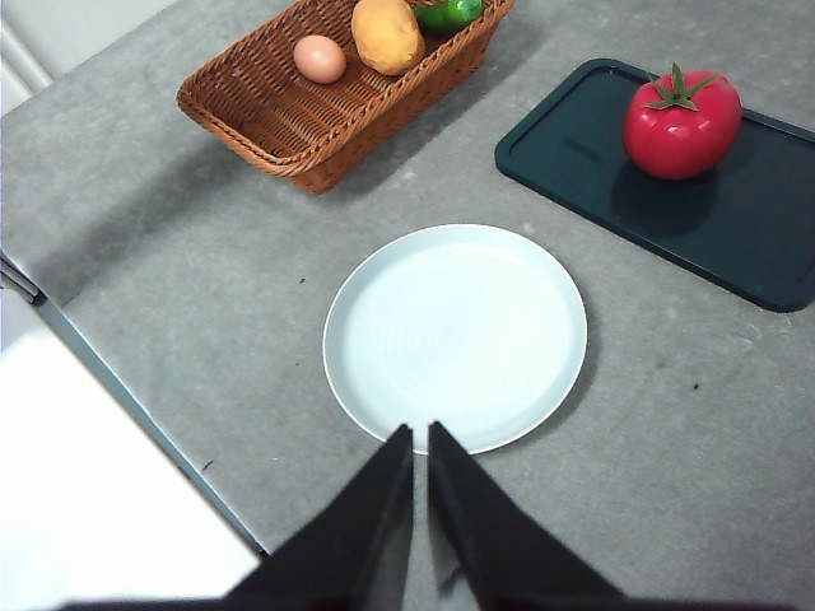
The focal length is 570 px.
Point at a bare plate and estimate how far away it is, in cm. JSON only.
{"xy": [453, 334], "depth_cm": 41.7}
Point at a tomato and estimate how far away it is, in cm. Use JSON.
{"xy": [681, 121], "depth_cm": 40.2}
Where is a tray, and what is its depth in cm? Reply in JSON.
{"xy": [715, 205], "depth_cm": 43.2}
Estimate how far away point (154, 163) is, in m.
0.590
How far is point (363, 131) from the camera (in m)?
0.496
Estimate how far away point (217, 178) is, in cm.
56.0
